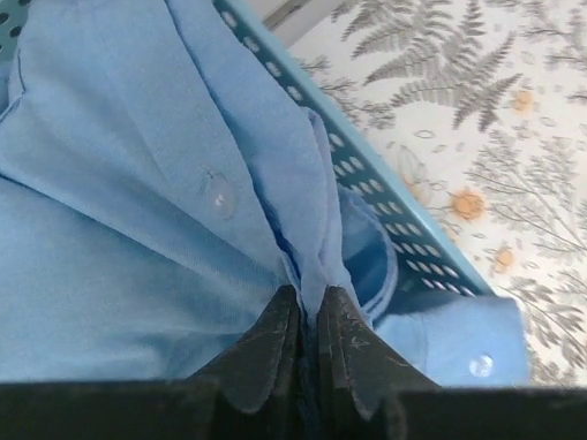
**Question:** What distance is point 452,138 from the camera at?
A: 18.8 centimeters
B: 32.1 centimeters
**Answer:** B

**Question:** how far away is point 502,197 from point 149,205
A: 25.0 centimeters
B: 12.9 centimeters
C: 3.4 centimeters
D: 6.6 centimeters
**Answer:** A

**Question:** By what amount is point 582,126 deeper than point 213,279?
A: 18.2 centimeters
B: 37.4 centimeters
**Answer:** A

**Question:** What's the depth to point 569,368?
A: 20.3 centimeters
B: 33.5 centimeters
**Answer:** B

**Question:** Find the depth of point 209,344.
A: 22.8 centimeters
B: 15.0 centimeters
C: 34.8 centimeters
**Answer:** B

**Question:** Distance from camera to point 149,205: does it exceed 9 centimeters?
A: No
B: Yes
**Answer:** B

